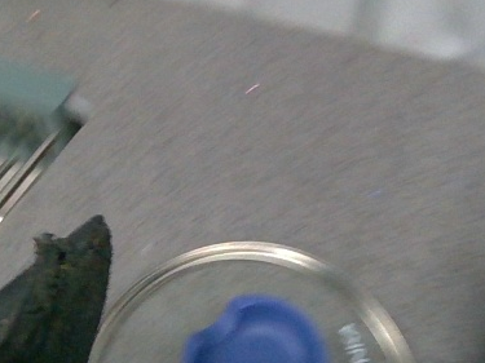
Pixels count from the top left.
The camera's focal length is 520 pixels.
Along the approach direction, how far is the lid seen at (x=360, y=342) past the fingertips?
Roughly 4.1 inches
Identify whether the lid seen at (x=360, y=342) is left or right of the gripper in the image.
Right
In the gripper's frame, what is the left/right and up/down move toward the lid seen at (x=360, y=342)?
1.8 inches to the right, then 6.4 inches down
